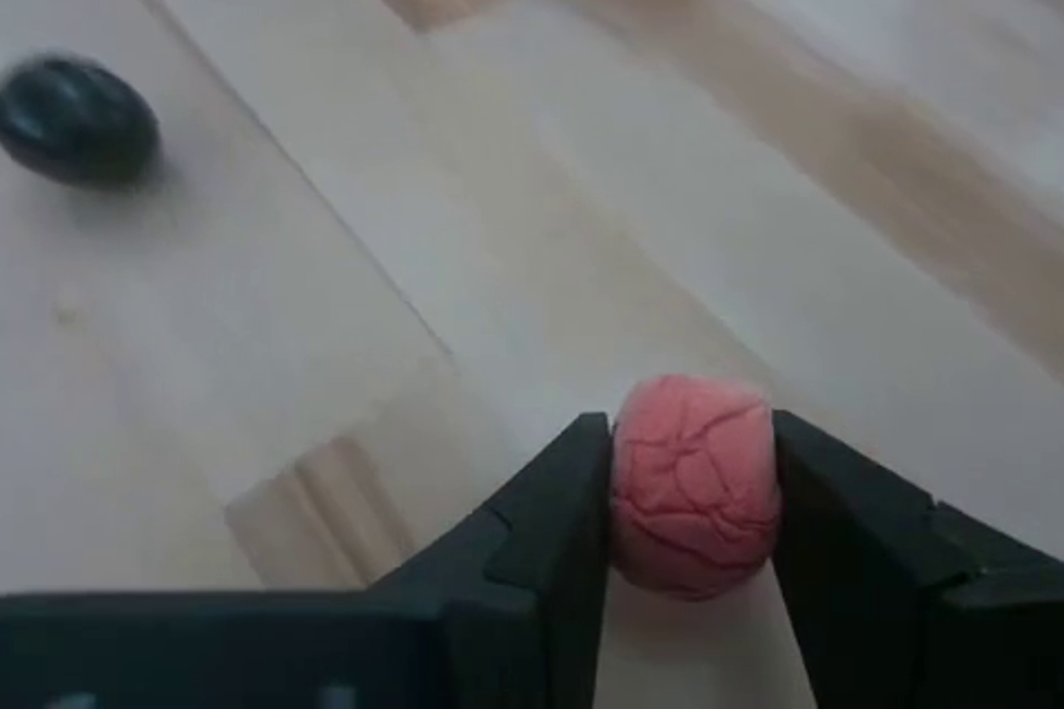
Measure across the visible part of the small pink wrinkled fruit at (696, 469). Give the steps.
Real size ≈ 2.9 cm
Opposite edges: (696, 377), (696, 599)
Size in the image = 599 − 377 = 222 px
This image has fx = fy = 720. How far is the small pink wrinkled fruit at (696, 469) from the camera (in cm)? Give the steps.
Distance from the camera = focal length × real size ÷ size in the image = 720 × 2.9 ÷ 222 = 9.4 cm
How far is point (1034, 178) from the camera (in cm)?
16.9
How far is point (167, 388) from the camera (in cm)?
12.3
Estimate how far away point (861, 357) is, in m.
0.138
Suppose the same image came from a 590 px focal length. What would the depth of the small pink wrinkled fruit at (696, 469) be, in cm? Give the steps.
Distance from the camera = focal length × real size ÷ size in the image = 590 × 2.9 ÷ 222 = 7.7 cm
